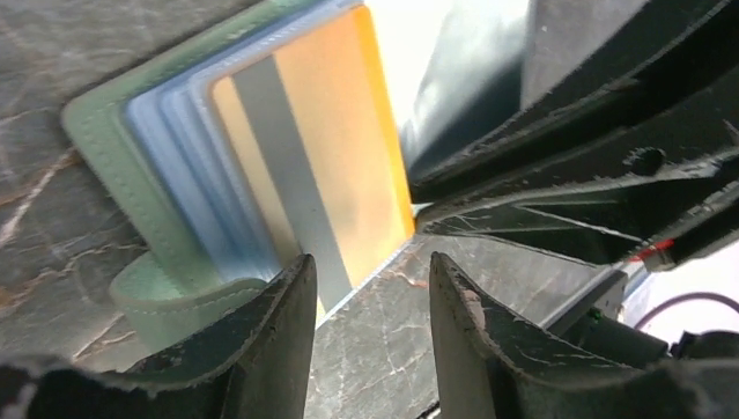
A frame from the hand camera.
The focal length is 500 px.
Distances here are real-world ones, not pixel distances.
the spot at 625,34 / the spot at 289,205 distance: 12 centimeters.
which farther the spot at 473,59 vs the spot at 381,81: The spot at 473,59.
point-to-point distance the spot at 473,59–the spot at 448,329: 11 centimeters.
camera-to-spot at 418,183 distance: 19 centimeters.
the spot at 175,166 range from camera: 12 centimeters.
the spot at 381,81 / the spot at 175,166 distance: 7 centimeters.
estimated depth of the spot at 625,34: 15 centimeters.
